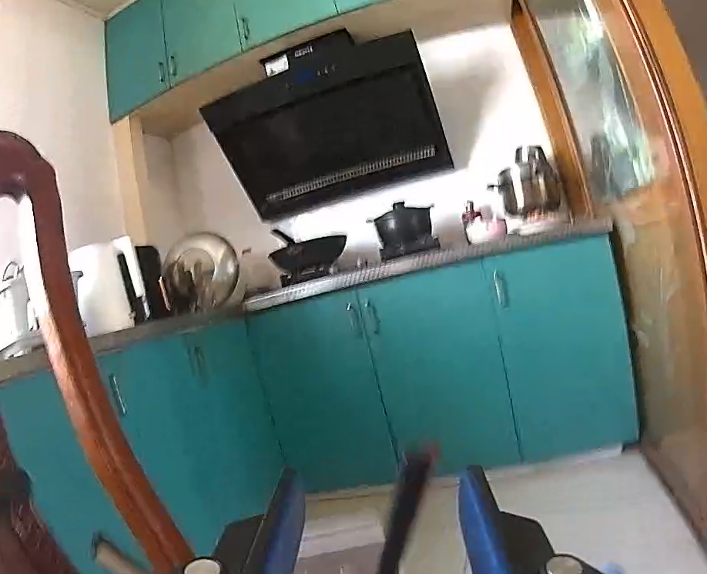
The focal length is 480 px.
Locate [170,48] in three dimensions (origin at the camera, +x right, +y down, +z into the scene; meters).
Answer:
(-0.805, -1.079, 1.799)

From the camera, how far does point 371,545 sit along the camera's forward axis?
0.908 feet

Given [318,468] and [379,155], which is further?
[379,155]

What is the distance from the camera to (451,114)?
1931 millimetres

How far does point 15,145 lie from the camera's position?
1.230 ft

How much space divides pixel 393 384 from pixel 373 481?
377 millimetres

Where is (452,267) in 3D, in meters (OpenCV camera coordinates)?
(0.308, -0.065, 1.473)

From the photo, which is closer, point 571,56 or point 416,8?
point 571,56

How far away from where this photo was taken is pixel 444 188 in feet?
6.36

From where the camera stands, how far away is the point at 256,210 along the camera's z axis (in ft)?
6.83

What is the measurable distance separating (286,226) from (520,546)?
2068 millimetres

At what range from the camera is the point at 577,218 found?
1708 millimetres

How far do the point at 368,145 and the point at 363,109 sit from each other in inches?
6.00

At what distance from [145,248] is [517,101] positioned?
1.58 meters

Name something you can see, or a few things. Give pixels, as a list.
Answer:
- dark chopstick [407, 523]
- glass partition [646, 246]

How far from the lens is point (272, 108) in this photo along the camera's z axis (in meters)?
1.81

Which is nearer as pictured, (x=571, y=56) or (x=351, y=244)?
(x=571, y=56)

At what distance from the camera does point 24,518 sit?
0.26m
